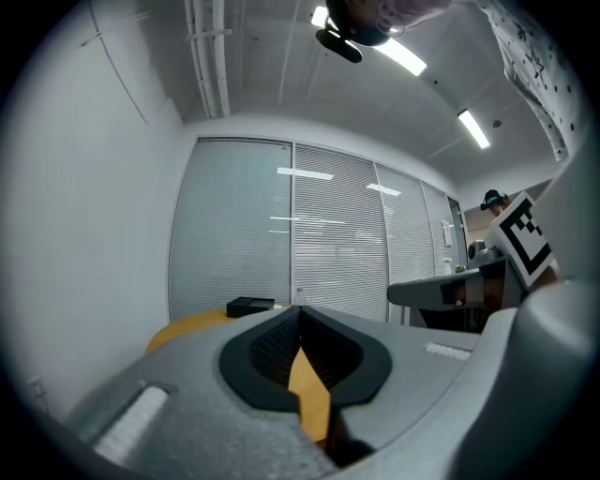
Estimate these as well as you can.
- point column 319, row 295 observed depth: 124.7 cm.
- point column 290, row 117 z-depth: 160.7 cm.
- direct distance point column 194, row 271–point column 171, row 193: 80.6 cm.
